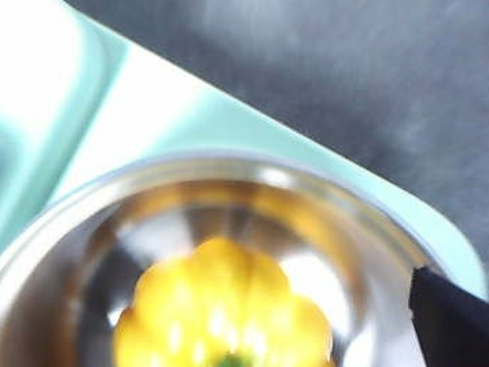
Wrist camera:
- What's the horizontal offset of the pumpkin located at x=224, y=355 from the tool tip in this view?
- Right: 1.4 cm
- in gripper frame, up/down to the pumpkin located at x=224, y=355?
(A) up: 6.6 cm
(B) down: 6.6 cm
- (B) down: 6.6 cm
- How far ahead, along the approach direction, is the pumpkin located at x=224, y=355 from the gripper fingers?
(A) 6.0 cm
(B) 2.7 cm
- (A) 6.0 cm
